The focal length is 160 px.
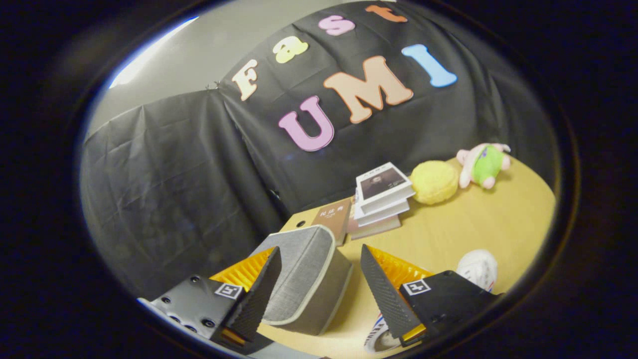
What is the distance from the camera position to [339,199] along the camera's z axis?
0.996m

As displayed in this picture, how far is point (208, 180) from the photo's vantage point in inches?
31.37

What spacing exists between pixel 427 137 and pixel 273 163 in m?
0.918

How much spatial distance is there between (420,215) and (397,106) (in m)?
0.567

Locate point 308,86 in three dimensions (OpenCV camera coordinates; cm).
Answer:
(-7.6, -61.4, 72.6)

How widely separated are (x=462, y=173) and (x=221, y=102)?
4.990ft

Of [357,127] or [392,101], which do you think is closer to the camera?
[392,101]

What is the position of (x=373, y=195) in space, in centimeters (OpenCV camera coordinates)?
(15.0, 3.2, 46.9)

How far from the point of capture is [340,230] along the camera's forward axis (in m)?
0.503

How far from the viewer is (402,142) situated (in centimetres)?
70.1

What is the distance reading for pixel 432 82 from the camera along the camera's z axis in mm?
477

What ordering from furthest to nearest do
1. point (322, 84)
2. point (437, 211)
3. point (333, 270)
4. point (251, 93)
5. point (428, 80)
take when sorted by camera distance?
point (251, 93) → point (322, 84) → point (428, 80) → point (437, 211) → point (333, 270)

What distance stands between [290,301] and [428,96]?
0.931m

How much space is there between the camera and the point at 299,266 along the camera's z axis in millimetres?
231

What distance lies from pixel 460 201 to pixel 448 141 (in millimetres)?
423

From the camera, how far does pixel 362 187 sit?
56.3 cm

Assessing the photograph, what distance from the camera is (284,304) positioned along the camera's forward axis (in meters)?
0.165

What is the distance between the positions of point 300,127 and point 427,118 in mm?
679

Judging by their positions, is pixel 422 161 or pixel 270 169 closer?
pixel 422 161

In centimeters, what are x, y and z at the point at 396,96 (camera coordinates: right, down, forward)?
(34.3, -47.8, 60.2)

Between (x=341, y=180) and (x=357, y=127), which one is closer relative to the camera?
(x=357, y=127)

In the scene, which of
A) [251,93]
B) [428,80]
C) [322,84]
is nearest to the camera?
[428,80]

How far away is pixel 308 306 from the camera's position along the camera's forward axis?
0.204 m
